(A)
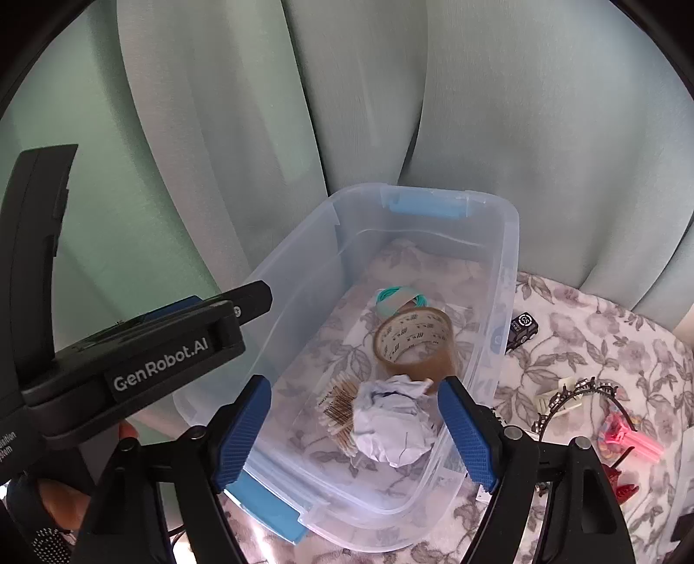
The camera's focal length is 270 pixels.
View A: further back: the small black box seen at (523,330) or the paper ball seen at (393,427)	The small black box
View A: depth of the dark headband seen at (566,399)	7.5 in
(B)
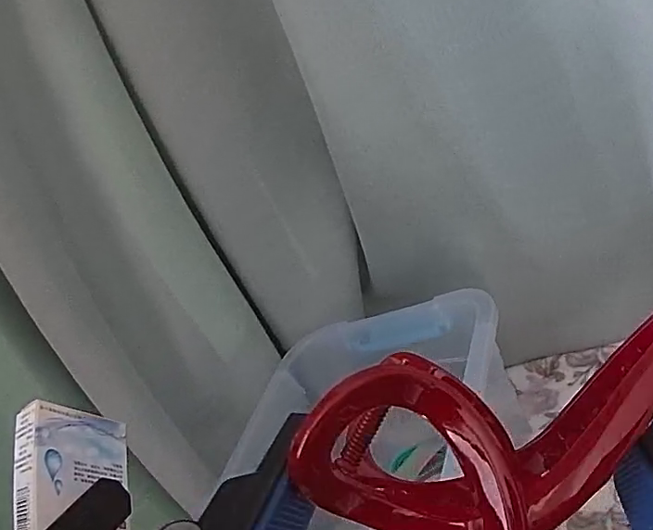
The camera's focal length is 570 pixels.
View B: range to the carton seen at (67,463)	8.1 in
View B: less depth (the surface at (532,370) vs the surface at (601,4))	The surface at (601,4)
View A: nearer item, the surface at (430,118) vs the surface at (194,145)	The surface at (194,145)
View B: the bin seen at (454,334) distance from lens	18.4 in
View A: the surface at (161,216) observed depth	9.0 in
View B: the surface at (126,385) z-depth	16.4 in
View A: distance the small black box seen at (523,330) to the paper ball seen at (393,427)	8.0 in
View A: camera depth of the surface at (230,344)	3.3 in
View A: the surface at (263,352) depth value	9.8 in
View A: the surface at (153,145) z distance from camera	5.6 in
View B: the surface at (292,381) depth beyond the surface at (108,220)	3.0 in
